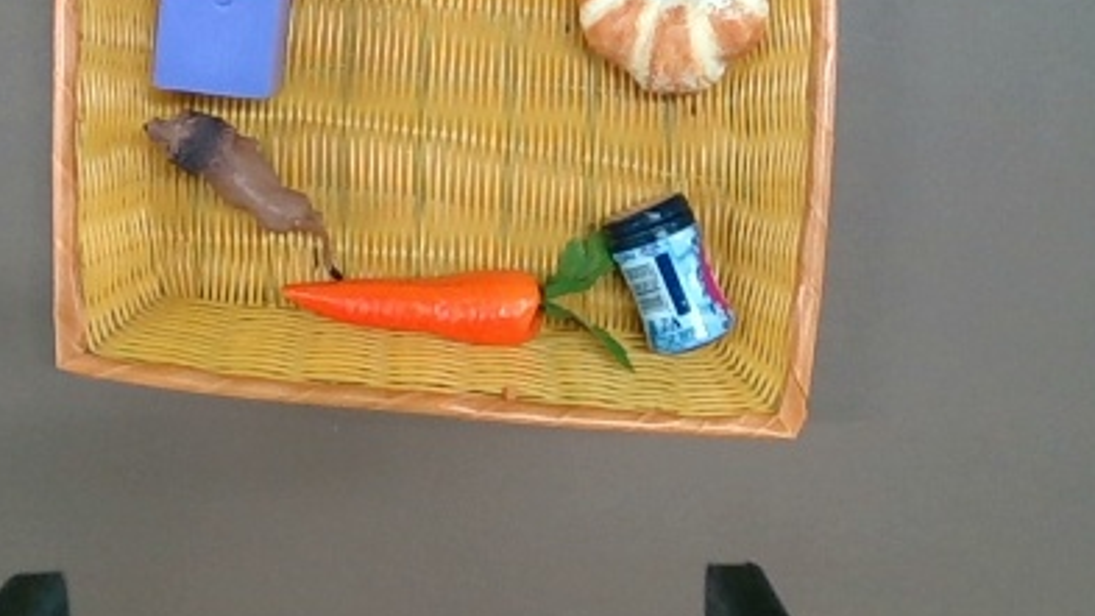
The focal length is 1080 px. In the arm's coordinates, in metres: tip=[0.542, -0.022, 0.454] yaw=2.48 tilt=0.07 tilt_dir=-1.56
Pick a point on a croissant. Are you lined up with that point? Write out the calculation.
Croissant: at (675, 32)
Where the gripper would land: (472, 249)
Offset right in the picture ≈ 0.106 m
Offset up in the picture ≈ 0.117 m
Picture right, in the arm's axes = (cos(yaw), sin(yaw)) = (cos(2.48), sin(2.48)) = (-0.789, 0.614)
Picture up, in the arm's axes = (-sin(yaw), cos(yaw)) = (-0.614, -0.789)
Move = offset right × picture right + offset up × picture up = 0.106 × (-0.789, 0.614) + 0.117 × (-0.614, -0.789) = (-0.155, -0.027) m
Goal = tip + move = (0.542, -0.022) + (-0.155, -0.027) = (0.387, -0.049) m
Length of the move = √((-0.155)² + (-0.027)²) = 0.157 m
Lined up (within 0.02 m)? 0.157 ≥ 0.02, so no
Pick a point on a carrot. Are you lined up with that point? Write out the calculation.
Carrot: at (477, 305)
Where the gripper would land: (472, 249)
Offset right in the picture ≈ 0.003 m
Offset up in the picture ≈ -0.027 m
Picture right, in the arm's axes = (cos(yaw), sin(yaw)) = (cos(2.48), sin(2.48)) = (-0.789, 0.614)
Picture up, in the arm's axes = (-sin(yaw), cos(yaw)) = (-0.614, -0.789)
Move = offset right × picture right + offset up × picture up = 0.003 × (-0.789, 0.614) + (-0.027) × (-0.614, -0.789) = (0.014, 0.023) m
Goal = tip + move = (0.542, -0.022) + (0.014, 0.023) = (0.556, 0.001) m
Length of the move = √(0.014² + 0.023²) = 0.027 m
Lined up (within 0.02 m)? 0.027 ≥ 0.02, so no
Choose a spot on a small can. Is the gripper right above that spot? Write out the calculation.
Small can: at (658, 243)
Where the gripper would land: (472, 249)
Offset right in the picture ≈ 0.098 m
Offset up in the picture ≈ 0.007 m
Picture right, in the arm's axes = (cos(yaw), sin(yaw)) = (cos(2.48), sin(2.48)) = (-0.789, 0.614)
Picture up, in the arm's axes = (-sin(yaw), cos(yaw)) = (-0.614, -0.789)
Move = offset right × picture right + offset up × picture up = 0.098 × (-0.789, 0.614) + 0.007 × (-0.614, -0.789) = (-0.082, 0.055) m
Goal = tip + move = (0.542, -0.022) + (-0.082, 0.055) = (0.460, 0.033) m
Length of the move = √((-0.082)² + 0.055²) = 0.099 m
Lined up (within 0.02 m)? 0.099 ≥ 0.02, so no
